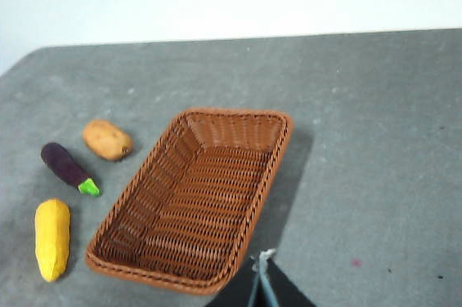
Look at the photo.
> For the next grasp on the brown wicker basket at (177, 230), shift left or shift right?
left
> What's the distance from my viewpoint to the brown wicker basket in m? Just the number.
0.505
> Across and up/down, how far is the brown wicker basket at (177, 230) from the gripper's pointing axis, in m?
left: 0.118, down: 0.156
